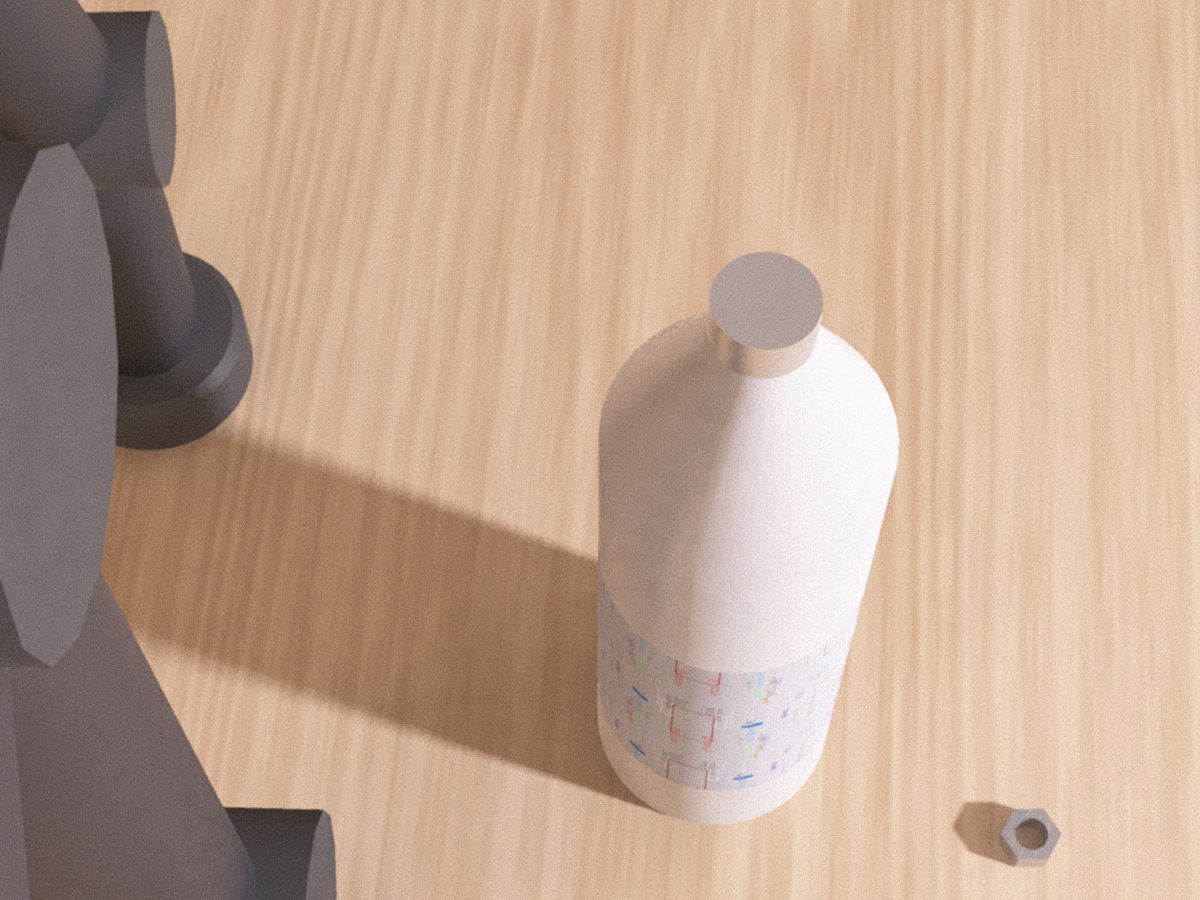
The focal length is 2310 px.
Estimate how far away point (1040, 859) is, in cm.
84.9
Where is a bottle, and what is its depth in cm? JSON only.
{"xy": [735, 543], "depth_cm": 65.1}
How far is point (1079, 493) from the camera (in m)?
0.927
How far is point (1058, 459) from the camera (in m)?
0.934
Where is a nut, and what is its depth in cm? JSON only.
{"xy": [1037, 823], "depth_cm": 85.9}
